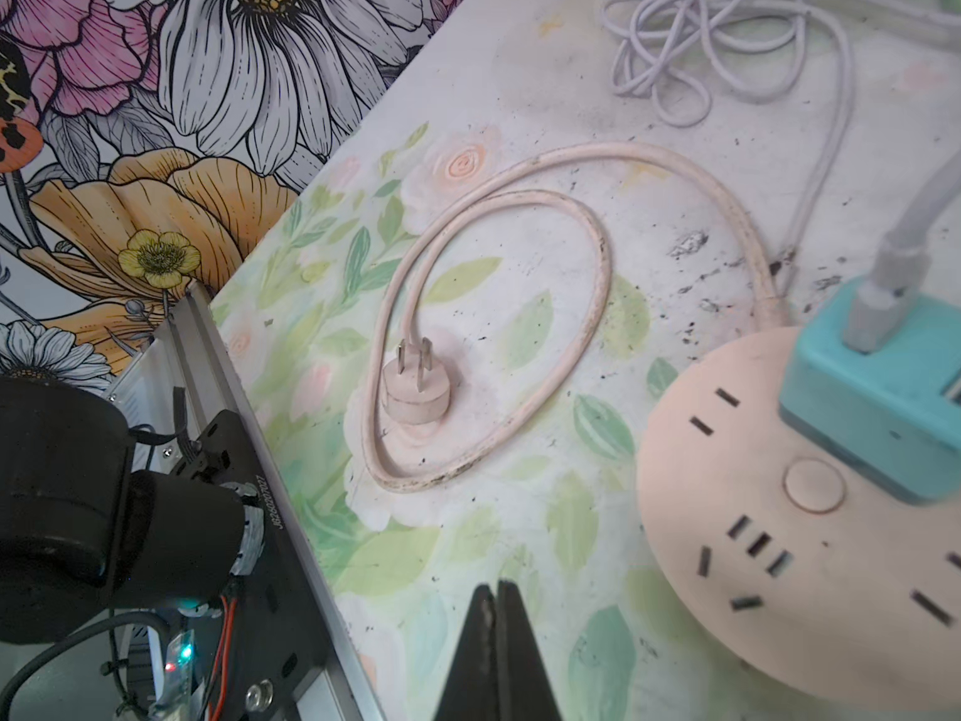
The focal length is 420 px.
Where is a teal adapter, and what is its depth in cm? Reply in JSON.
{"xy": [923, 411], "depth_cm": 8.4}
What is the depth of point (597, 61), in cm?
29.3
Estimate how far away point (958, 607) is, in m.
0.102
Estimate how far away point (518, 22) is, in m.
0.362
